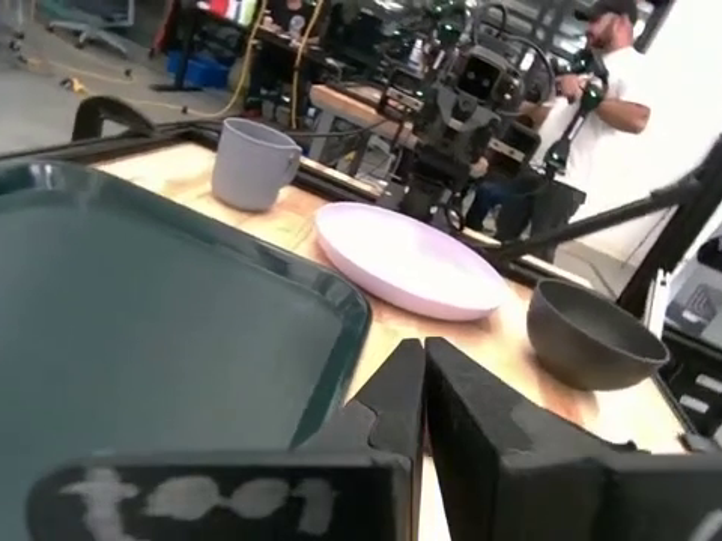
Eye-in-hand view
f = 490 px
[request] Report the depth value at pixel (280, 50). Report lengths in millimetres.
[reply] About 4085 millimetres.
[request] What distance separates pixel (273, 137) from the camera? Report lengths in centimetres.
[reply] About 63.9 centimetres.
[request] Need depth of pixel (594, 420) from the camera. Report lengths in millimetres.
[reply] About 472 millimetres.
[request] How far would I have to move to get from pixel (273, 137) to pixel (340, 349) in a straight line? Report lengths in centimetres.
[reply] About 34.5 centimetres.
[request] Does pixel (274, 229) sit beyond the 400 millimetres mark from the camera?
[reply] Yep.
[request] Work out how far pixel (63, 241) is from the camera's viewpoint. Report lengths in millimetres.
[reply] About 410 millimetres.
